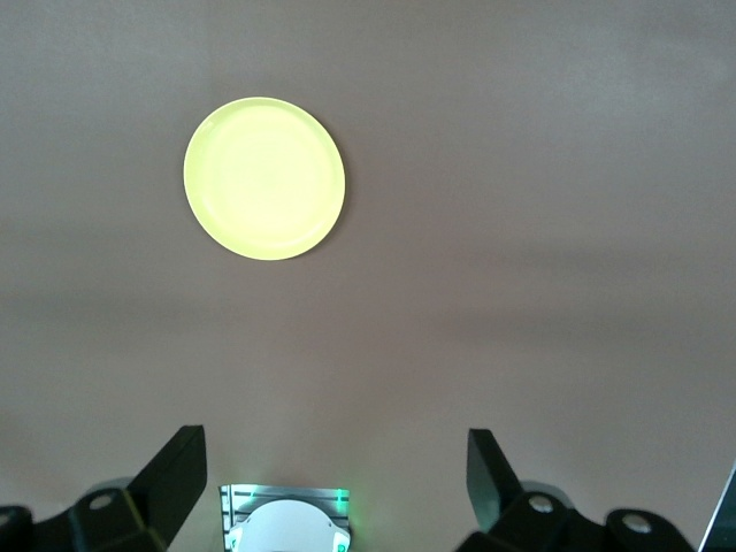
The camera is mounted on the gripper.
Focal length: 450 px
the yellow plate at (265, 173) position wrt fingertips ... Left 11.0 cm; up 14.0 cm; forward 38.0 cm
